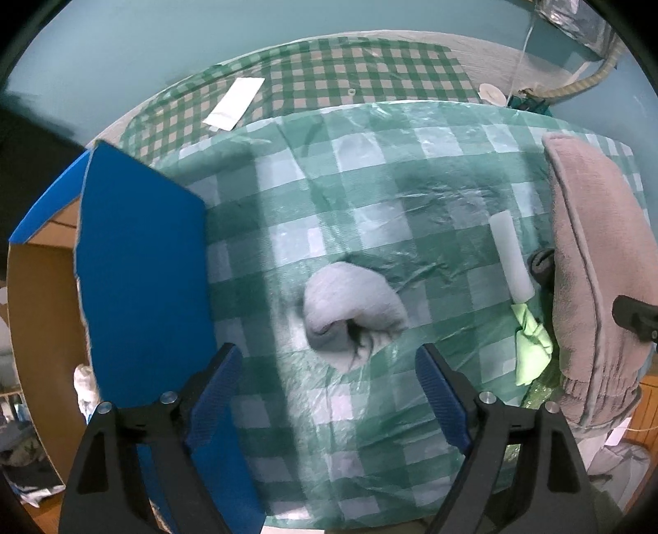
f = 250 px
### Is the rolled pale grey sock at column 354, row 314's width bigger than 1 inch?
Yes.

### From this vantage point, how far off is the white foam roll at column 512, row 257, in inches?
Roughly 5.8 inches.

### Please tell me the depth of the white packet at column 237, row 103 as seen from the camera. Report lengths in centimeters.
Roughly 54.4 centimeters.

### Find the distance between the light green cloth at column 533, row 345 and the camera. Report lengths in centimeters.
Roughly 13.2 centimeters.

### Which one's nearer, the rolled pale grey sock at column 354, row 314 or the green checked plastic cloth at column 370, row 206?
The rolled pale grey sock.

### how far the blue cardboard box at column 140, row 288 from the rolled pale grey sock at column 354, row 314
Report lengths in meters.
Roughly 0.110 meters.

